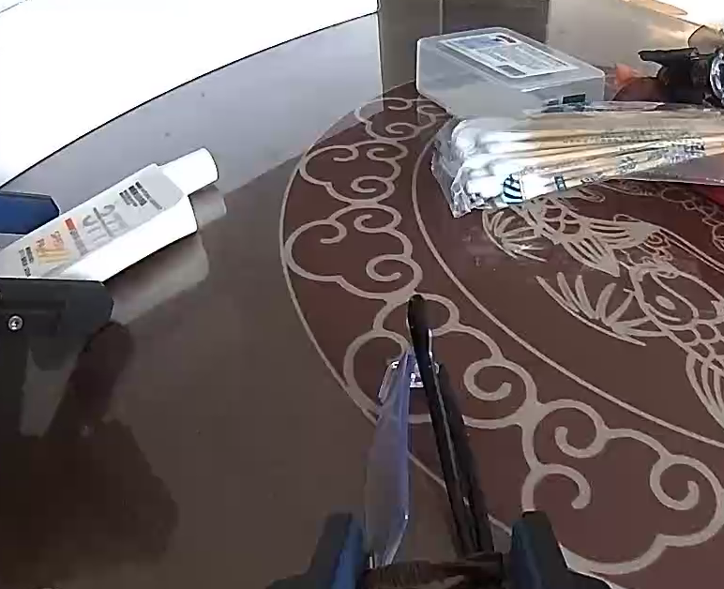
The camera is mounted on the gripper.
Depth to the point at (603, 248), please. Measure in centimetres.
19.6 centimetres

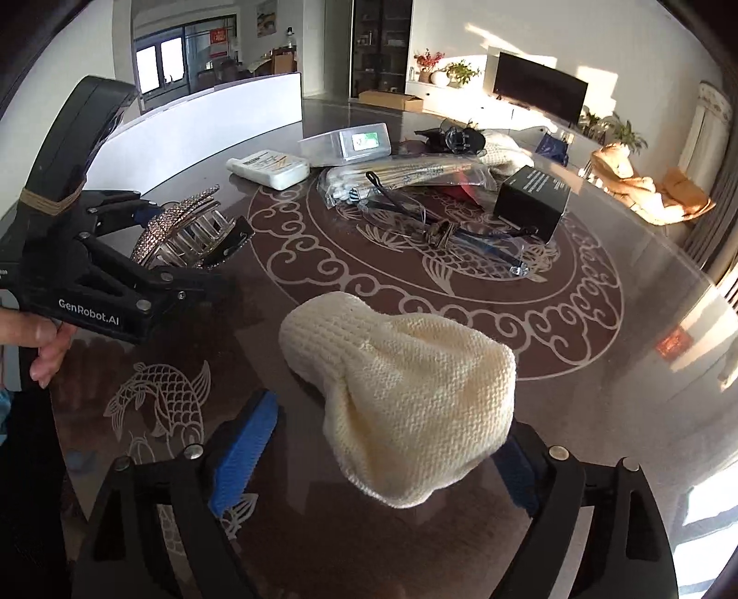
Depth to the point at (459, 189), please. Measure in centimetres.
22.7 centimetres

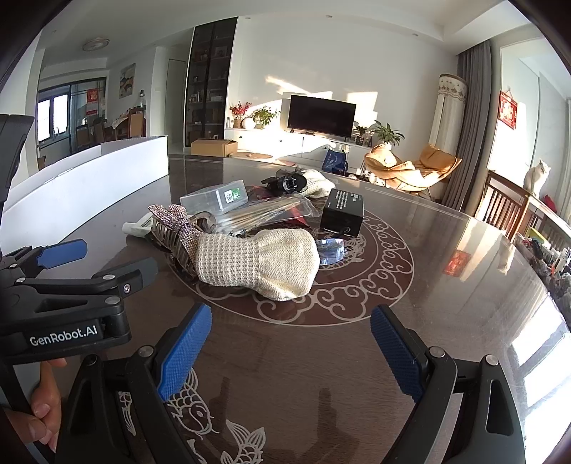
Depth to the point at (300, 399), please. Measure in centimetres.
12.2 centimetres

